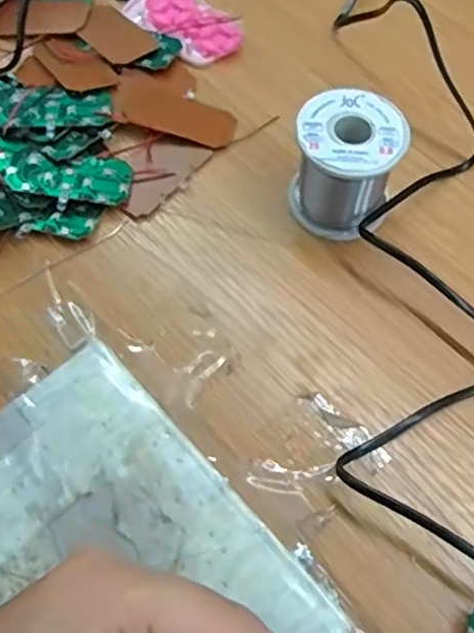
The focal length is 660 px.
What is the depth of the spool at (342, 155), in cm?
38.8
